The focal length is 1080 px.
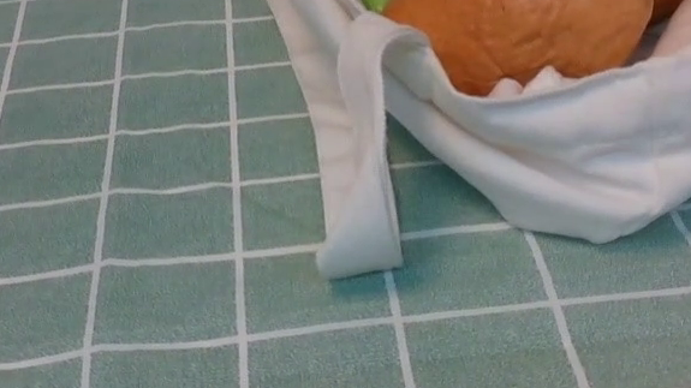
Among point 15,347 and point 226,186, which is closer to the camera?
point 15,347

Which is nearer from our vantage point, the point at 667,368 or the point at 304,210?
the point at 667,368

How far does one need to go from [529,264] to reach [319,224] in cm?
7.0

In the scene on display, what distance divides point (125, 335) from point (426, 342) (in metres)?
0.090

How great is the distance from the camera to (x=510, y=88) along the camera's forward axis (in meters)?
0.339

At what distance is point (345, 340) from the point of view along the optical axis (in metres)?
0.317

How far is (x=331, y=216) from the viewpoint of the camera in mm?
357

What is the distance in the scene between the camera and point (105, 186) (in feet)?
1.254

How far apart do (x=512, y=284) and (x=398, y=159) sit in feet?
0.238

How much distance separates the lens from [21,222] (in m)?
0.369

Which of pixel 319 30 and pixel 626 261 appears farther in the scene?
pixel 319 30

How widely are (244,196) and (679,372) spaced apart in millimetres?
154

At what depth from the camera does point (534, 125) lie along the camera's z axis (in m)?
0.316

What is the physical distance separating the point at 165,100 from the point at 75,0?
100 mm

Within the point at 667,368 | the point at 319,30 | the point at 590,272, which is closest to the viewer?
the point at 667,368

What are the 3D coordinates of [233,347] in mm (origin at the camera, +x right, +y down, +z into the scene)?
(-33, 46, 318)

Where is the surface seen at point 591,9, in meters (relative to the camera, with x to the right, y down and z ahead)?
(0.075, -0.056, 0.339)

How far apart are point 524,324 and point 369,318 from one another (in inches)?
1.79

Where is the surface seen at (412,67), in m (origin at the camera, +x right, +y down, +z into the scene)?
(0.020, -0.038, 0.335)

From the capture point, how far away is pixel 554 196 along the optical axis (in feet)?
1.082

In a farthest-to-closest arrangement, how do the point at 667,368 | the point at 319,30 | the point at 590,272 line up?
the point at 319,30 → the point at 590,272 → the point at 667,368

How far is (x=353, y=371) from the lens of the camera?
12.13 inches

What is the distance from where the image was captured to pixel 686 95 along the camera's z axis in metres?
0.307
